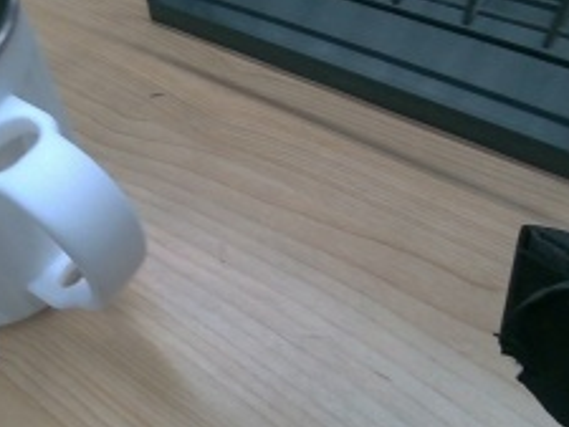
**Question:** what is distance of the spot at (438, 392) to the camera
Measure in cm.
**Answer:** 17.9 cm.

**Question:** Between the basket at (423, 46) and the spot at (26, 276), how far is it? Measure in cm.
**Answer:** 18.2 cm.

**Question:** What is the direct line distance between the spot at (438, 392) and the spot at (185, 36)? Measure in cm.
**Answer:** 20.1 cm.

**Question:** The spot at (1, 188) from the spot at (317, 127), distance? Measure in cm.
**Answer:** 15.3 cm.

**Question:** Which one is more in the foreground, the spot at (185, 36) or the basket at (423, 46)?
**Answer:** The basket at (423, 46).

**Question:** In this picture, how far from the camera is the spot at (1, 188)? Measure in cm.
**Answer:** 11.3 cm.

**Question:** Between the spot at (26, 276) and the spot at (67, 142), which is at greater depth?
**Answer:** The spot at (26, 276).

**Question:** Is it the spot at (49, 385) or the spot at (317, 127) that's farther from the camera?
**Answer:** The spot at (317, 127).

